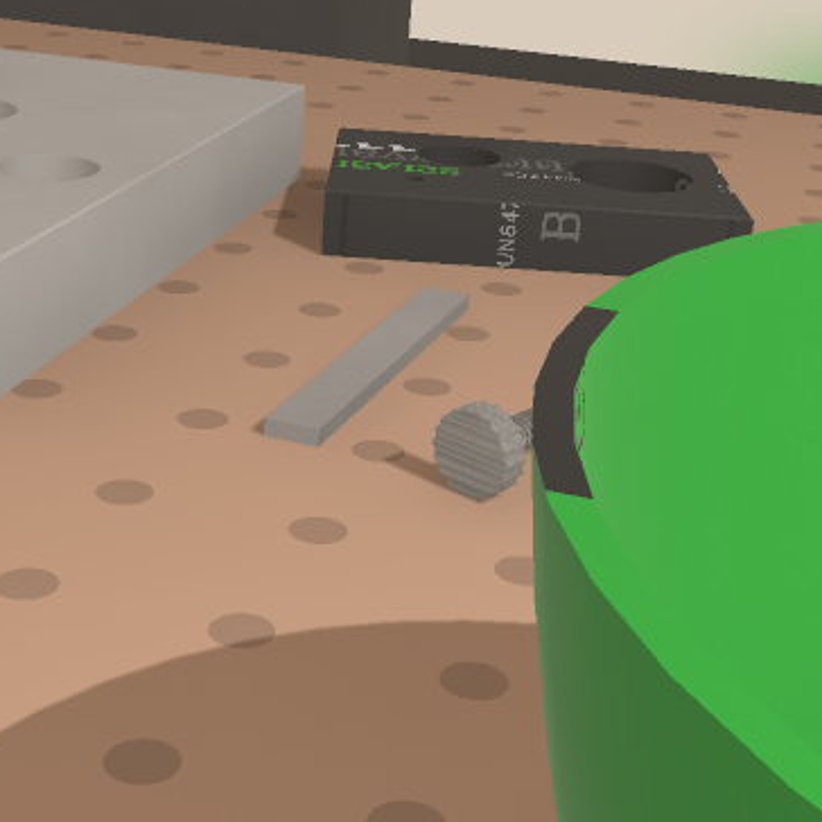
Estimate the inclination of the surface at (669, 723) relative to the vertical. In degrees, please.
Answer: 6
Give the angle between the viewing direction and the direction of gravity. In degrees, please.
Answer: 67
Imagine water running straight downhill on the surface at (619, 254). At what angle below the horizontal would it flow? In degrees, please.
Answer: 90
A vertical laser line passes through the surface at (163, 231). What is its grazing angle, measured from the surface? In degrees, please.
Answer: 0
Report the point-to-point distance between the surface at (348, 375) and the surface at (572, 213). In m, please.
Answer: 0.092
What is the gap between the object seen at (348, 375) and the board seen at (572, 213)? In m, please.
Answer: 0.027
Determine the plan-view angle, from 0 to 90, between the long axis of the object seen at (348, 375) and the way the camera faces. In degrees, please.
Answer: 18
